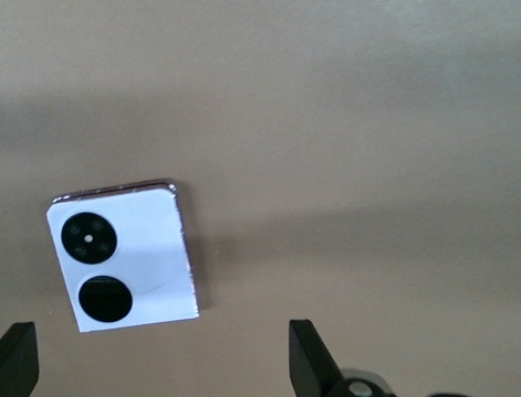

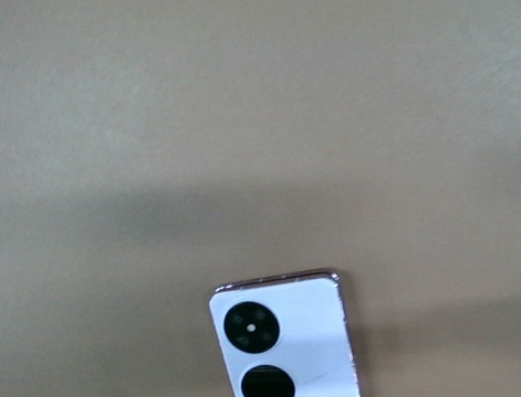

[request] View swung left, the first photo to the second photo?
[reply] yes
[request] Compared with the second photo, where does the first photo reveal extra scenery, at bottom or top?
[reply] bottom
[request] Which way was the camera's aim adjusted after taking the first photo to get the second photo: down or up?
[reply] up
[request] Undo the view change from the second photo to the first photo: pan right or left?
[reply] left
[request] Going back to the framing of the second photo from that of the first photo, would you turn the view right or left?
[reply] left
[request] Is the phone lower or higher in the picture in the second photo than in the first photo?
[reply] lower
